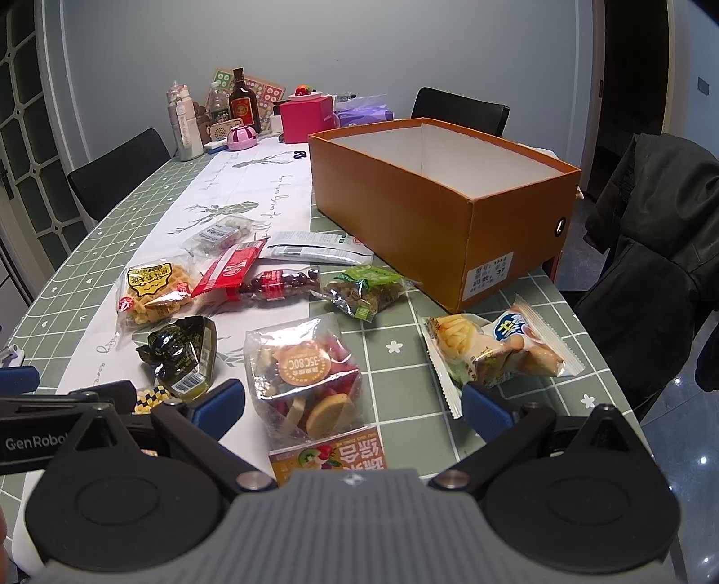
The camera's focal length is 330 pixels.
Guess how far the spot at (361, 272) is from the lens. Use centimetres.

33.1 centimeters.

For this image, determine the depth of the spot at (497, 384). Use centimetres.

24.7 centimeters.

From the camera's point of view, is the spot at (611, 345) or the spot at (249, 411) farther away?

The spot at (611, 345).

